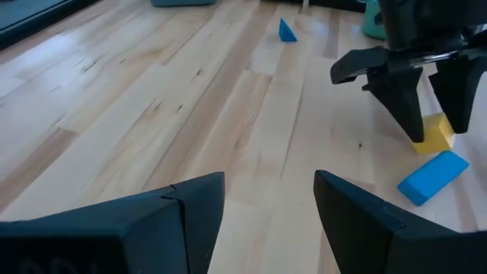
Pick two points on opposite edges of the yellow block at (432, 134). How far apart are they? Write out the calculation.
Actual span ≈ 3.8 cm
Edges: (428, 116), (436, 151)
Apparent span = √((436 - 428)² + (151 - 116)²) = 36 px
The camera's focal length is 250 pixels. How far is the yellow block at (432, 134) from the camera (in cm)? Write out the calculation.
Distance = focal length · actual span / apparent span = 250 · 3.8 / 36 = 26.4 cm
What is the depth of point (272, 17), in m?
0.489
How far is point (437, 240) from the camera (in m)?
0.045
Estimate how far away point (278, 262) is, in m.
0.190
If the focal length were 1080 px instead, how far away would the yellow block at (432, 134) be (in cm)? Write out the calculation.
Distance = focal length · actual span / apparent span = 1080 · 3.8 / 36 = 114.0 cm
